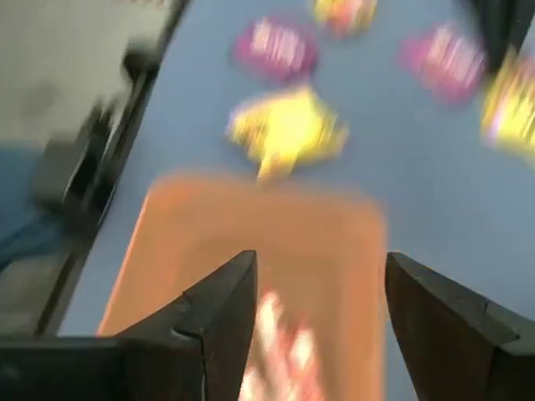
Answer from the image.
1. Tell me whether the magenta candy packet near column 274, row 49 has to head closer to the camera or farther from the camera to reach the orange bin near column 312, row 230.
Closer
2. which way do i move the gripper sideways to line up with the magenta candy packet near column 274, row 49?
Left
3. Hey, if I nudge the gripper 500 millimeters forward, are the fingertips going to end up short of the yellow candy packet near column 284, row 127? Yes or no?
No
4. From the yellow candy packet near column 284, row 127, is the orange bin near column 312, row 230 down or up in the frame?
Down
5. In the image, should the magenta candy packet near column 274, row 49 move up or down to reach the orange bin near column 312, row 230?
Down
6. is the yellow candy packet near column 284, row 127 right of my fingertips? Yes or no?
No
